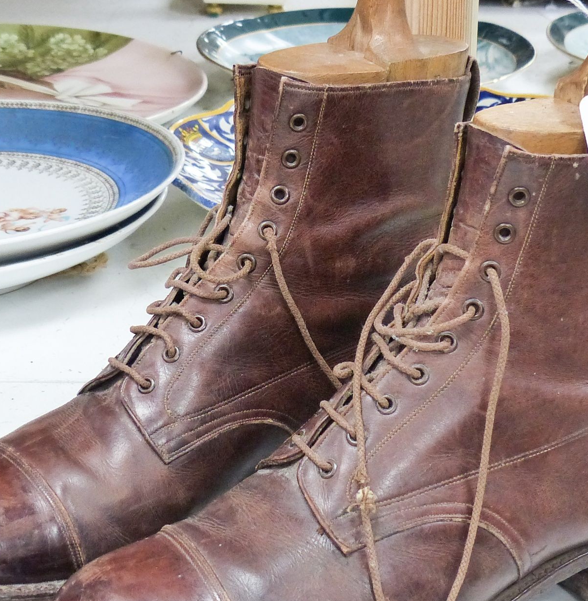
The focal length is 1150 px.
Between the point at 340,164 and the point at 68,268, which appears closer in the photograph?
the point at 340,164

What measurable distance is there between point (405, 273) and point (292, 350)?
9 cm

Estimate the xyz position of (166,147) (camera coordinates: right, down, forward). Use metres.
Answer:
(-0.11, -0.13, 1.01)

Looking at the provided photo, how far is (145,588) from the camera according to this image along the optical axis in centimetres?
52

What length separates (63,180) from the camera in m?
1.05

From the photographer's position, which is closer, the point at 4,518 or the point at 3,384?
the point at 4,518

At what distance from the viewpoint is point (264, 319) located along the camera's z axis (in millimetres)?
655

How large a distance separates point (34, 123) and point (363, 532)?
0.69m

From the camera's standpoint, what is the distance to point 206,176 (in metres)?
1.05

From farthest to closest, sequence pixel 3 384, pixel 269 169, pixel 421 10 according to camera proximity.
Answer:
1. pixel 421 10
2. pixel 3 384
3. pixel 269 169

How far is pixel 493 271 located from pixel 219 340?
0.57 ft

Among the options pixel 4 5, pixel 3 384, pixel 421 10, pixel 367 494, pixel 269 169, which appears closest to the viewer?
pixel 367 494

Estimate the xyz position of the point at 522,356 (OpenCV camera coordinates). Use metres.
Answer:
(0.11, 0.03, 0.56)

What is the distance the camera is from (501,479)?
0.56 meters

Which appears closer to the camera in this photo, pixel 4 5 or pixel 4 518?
pixel 4 518

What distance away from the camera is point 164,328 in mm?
653

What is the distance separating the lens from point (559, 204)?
54cm

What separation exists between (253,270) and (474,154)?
0.52 feet

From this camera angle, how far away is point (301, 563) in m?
0.54

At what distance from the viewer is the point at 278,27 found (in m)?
1.42

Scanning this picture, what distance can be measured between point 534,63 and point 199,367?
0.98 metres

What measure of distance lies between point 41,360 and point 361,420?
0.38 metres

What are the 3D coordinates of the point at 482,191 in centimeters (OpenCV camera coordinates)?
(9, -5, 55)
